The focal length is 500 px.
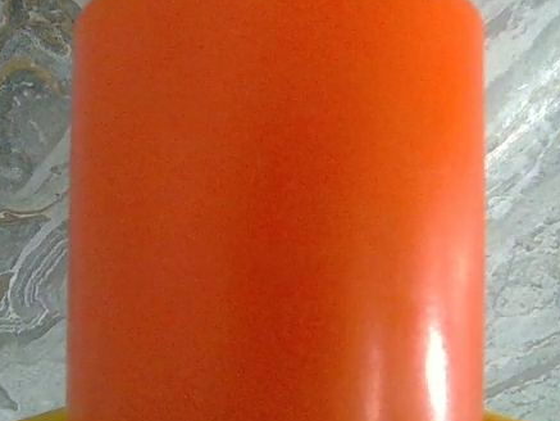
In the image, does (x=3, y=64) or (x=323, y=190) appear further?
(x=3, y=64)

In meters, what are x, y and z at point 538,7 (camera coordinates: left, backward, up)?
(-0.061, -0.123, 0.048)

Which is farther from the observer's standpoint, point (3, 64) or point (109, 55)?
point (3, 64)

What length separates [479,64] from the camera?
2.72 inches

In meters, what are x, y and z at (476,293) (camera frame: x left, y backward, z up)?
(-0.025, -0.065, -0.011)

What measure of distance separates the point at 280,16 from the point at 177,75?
13 millimetres

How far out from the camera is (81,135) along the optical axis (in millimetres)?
65

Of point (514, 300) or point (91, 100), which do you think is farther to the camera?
point (514, 300)

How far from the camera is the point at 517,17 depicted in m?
0.12

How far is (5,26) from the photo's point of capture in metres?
0.12

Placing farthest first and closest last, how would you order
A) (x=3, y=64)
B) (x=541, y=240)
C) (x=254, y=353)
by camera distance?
1. (x=541, y=240)
2. (x=3, y=64)
3. (x=254, y=353)

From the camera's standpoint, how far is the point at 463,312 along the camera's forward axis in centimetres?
6.2

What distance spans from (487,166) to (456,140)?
0.262 feet

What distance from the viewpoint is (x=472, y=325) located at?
6.4 cm

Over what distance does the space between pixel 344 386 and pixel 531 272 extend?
0.11 m

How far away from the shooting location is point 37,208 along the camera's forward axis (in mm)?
134

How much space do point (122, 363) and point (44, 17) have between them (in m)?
0.10

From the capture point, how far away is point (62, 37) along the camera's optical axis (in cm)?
12.0

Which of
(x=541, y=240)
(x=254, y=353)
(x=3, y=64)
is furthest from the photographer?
(x=541, y=240)

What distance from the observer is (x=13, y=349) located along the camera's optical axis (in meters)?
0.15

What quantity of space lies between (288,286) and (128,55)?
0.03 m

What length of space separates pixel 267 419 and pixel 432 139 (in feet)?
0.12

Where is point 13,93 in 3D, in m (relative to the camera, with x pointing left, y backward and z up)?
(0.066, -0.123, 0.029)
